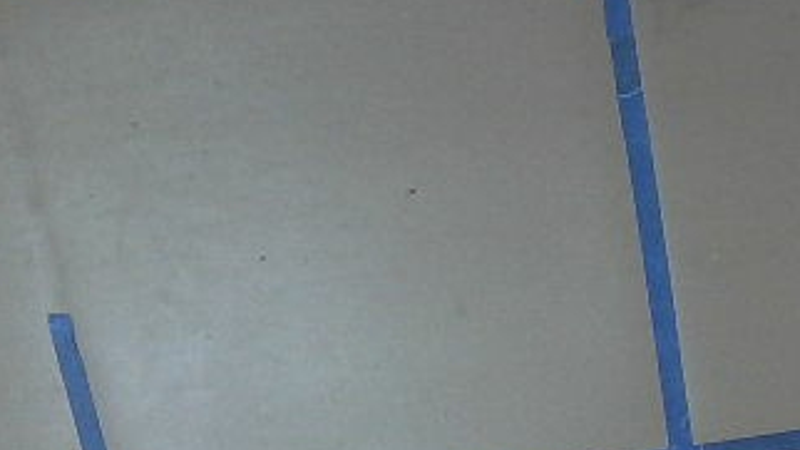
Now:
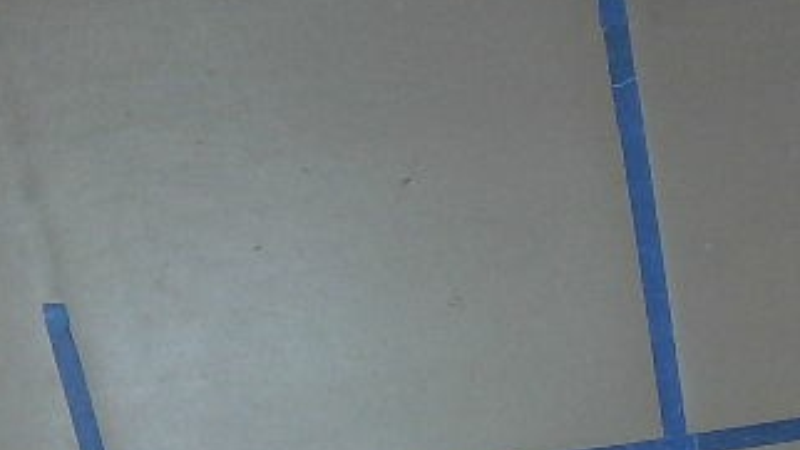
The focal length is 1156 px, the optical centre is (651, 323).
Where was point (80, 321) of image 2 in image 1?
[85, 332]
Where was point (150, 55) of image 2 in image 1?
[155, 66]
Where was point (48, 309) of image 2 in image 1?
[53, 320]
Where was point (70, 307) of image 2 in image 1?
[76, 317]
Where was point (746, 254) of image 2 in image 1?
[752, 265]
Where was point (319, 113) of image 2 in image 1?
[324, 123]
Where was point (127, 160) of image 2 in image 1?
[133, 170]
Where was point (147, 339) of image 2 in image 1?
[152, 349]
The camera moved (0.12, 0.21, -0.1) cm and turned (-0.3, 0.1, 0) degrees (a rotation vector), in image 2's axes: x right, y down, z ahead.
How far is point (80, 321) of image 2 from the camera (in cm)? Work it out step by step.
Match in image 1: (85, 332)
Lens distortion: small
Without the rotation = (85, 332) rotated by (0.3, -0.1, 0) degrees = (83, 326)
Parallax in y = 326 - 321 = 5 px, too small to triangulate
Depth ≈ 48.0 cm
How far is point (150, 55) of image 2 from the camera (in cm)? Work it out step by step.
Match in image 1: (155, 66)
Lens distortion: small
Without the rotation = (155, 66) rotated by (0.3, -0.1, 0) degrees = (152, 59)
Parallax in y = 59 - 55 = 4 px, too small to triangulate
Depth ≈ 45.6 cm
